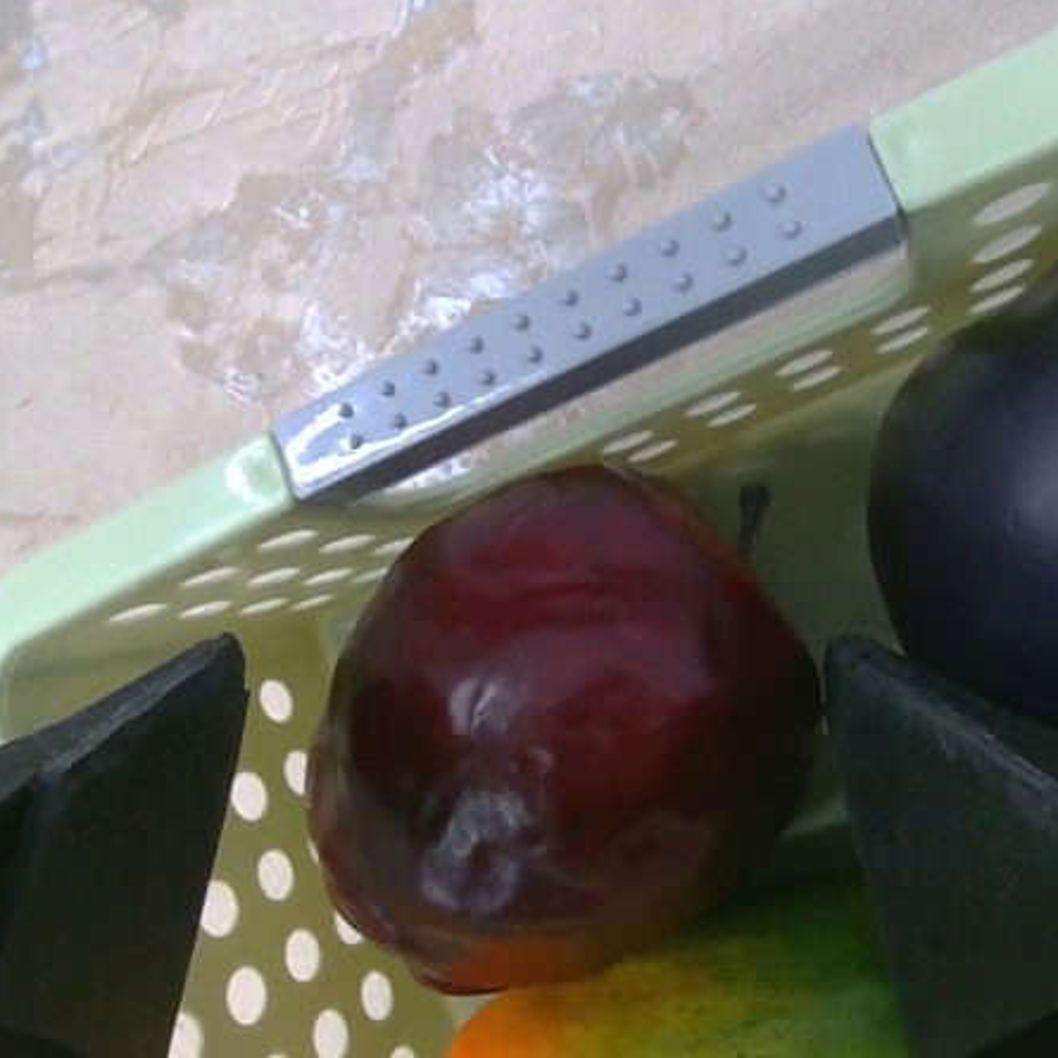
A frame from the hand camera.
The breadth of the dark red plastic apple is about 2.8 in.
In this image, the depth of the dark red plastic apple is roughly 5.2 in.
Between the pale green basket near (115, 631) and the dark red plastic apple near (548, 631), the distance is 2.8 in.
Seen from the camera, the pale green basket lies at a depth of 6.2 in.
